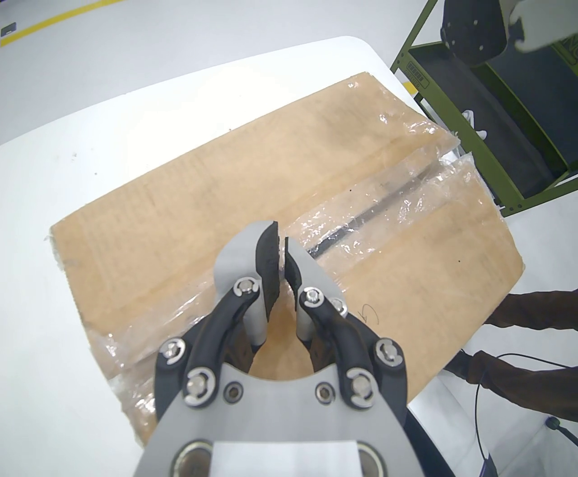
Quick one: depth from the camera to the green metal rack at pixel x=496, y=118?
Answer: The distance from the camera to the green metal rack at pixel x=496, y=118 is 0.728 m.
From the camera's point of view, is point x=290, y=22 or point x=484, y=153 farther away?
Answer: Ranking point x=484, y=153 and point x=290, y=22 by depth, the farther comes out as point x=290, y=22.
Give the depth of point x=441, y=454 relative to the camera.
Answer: Point x=441, y=454 sits 0.494 m from the camera.
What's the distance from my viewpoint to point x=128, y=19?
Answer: The range from the camera to point x=128, y=19 is 1.184 m.
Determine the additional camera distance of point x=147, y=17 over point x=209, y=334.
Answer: Relative to point x=209, y=334, point x=147, y=17 is further back by 1.131 m.
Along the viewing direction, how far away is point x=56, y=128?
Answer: From the look of it, point x=56, y=128 is 0.331 m from the camera.
